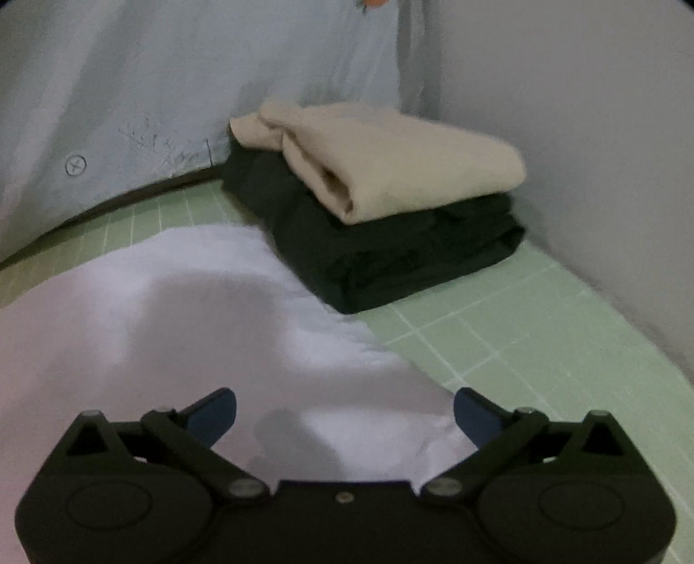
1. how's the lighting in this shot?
dim, with soft shadows
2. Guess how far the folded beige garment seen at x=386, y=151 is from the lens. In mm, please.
212
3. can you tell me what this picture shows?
a dark gripper with two fingers faces a whitish cloth, with a beige folded cloth stacked on a dark one in the corner behind it.
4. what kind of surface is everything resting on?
it's a pale green surface with a grid of white lines, partly covered by a whitish cloth.
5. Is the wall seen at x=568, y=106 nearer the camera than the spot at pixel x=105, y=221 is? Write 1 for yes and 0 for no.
1
